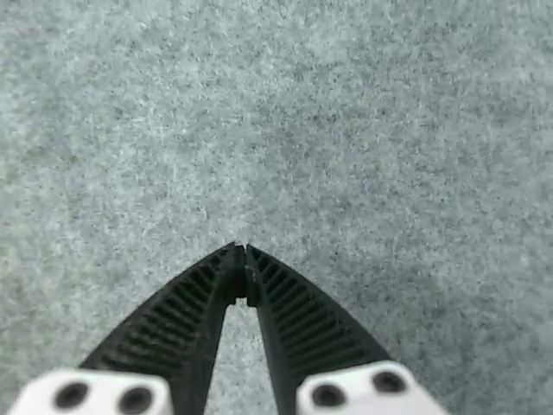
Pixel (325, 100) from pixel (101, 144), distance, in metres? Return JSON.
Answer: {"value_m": 0.084}
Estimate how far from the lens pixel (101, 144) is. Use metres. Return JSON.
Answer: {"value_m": 0.146}
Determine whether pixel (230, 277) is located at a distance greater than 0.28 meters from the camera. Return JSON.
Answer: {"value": false}
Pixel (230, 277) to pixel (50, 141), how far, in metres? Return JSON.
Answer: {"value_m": 0.088}
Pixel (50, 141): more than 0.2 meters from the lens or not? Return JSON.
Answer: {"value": false}
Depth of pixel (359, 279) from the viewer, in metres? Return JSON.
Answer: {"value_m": 0.146}
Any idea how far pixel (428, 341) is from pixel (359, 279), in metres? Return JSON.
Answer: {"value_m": 0.034}
